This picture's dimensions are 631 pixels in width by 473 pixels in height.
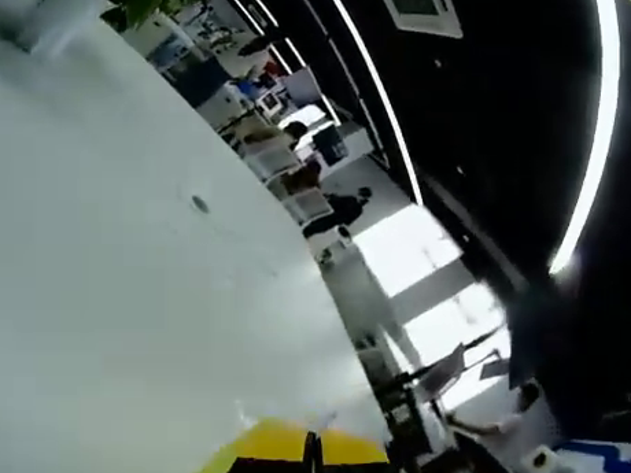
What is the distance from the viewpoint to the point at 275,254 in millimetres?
718

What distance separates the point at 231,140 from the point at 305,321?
256.7 cm

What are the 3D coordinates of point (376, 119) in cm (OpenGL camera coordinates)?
(120.7, 241.1, -548.9)

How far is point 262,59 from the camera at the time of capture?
222.9cm

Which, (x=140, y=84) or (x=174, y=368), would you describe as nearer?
(x=174, y=368)

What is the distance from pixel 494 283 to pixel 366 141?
13.311 ft

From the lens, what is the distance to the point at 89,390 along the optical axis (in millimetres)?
129

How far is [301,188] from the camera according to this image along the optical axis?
3.165 meters

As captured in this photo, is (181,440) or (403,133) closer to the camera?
(181,440)

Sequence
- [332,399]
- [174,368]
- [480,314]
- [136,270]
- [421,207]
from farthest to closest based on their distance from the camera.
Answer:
[421,207]
[480,314]
[332,399]
[136,270]
[174,368]

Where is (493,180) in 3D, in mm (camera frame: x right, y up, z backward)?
(2265, 838, -3222)

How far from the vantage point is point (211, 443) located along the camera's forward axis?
192mm

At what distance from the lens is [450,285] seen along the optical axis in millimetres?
4657

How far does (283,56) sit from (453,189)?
16.725 ft

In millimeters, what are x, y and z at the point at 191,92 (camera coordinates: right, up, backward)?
(-1065, 1332, -2185)

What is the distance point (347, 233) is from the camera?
482.6 cm

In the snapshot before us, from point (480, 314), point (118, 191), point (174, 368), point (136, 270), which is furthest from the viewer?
point (480, 314)

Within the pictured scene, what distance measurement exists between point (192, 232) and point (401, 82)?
4.323 m

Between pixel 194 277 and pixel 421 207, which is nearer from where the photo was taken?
pixel 194 277

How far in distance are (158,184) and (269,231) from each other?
447mm

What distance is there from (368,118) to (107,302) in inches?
244.27

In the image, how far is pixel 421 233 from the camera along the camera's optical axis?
543.2 centimetres

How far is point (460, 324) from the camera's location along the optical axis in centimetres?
422.4
